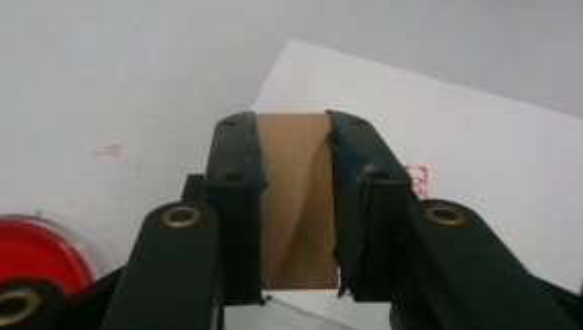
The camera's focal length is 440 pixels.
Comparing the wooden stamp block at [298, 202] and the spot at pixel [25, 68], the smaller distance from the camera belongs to the wooden stamp block at [298, 202].
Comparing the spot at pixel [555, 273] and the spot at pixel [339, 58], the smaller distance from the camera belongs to the spot at pixel [555, 273].
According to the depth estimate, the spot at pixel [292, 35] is 20 cm from the camera.
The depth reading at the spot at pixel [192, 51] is 19 cm.
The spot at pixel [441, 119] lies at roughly 18 cm from the camera.
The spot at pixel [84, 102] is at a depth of 19 cm.
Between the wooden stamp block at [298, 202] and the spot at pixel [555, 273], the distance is 11 cm.
